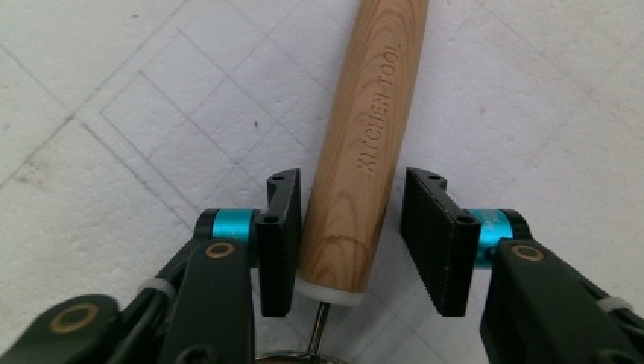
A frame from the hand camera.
> Point 477,182 is how far from the camera?
4.3 inches
> Point 58,99 is how far from the camera?
4.5 inches
> Point 394,72 is how far from the camera?
3.2 inches
> Point 154,93 is how far from the camera?
4.5 inches
> Point 330,47 is how far from the camera?
4.5 inches
